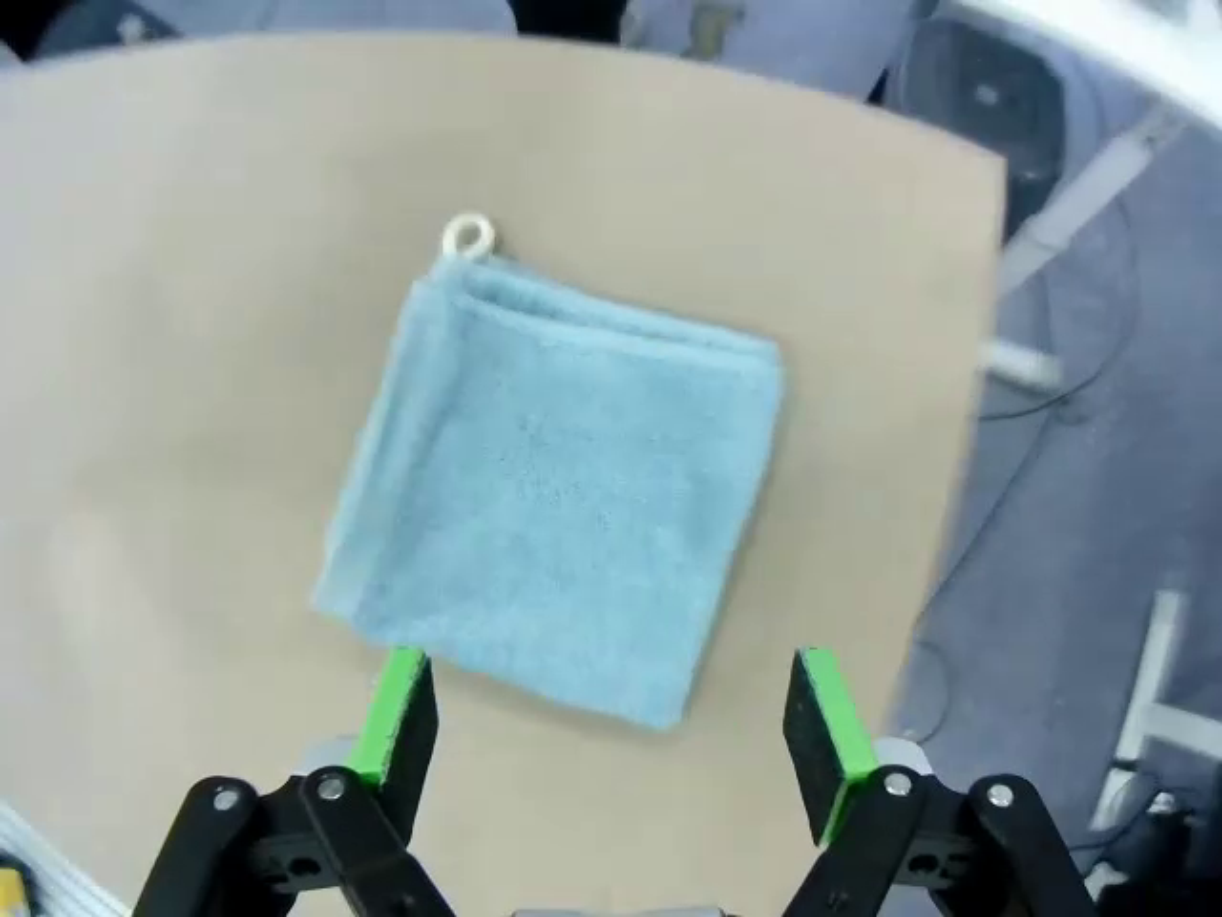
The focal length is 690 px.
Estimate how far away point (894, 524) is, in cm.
30.4
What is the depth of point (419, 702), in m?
0.120
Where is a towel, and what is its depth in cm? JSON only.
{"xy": [552, 490], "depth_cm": 28.6}
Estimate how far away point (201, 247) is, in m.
0.355
